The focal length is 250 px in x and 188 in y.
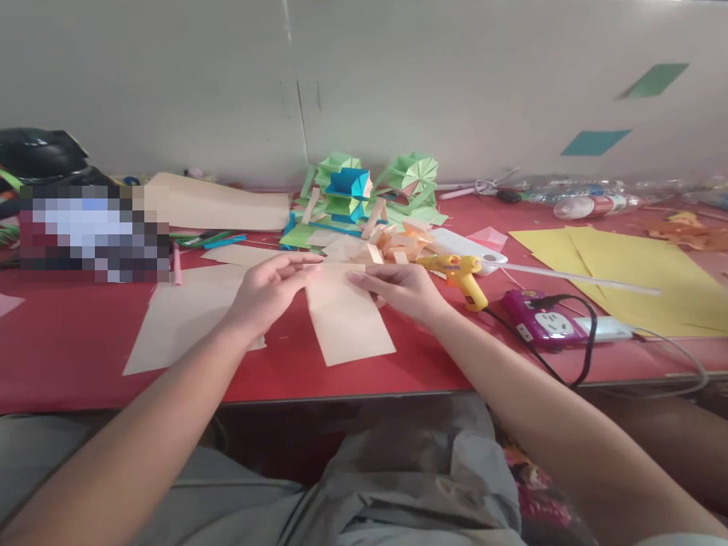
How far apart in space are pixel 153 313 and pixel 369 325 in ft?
0.994

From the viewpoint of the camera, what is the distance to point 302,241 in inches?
18.00

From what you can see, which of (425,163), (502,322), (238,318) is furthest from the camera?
(425,163)

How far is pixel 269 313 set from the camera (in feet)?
0.795

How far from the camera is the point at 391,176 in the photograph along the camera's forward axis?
0.548 m

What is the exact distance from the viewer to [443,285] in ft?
1.272

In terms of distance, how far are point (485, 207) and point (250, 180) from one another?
0.584 m

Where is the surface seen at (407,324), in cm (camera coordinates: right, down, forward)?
(5.5, 8.8, 32.3)

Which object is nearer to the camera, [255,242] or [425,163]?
[255,242]

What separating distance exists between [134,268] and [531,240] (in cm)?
69.2

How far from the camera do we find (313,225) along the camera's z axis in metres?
0.495

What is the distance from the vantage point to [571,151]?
0.591m

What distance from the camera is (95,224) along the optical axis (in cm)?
31.6

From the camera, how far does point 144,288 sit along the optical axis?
1.162 ft

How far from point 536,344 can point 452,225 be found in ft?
1.127

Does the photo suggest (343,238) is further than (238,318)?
Yes

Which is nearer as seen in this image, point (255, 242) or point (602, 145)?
point (255, 242)

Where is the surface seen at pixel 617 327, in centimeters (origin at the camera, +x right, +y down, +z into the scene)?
(32.0, 9.3, 33.2)

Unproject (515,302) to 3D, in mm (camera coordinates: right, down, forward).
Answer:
(208, 53, 354)

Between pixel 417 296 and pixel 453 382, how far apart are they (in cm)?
14.0

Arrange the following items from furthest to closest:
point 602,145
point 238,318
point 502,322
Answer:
1. point 602,145
2. point 502,322
3. point 238,318

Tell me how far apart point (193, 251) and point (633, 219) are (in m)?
0.944

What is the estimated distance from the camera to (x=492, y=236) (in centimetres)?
47.0
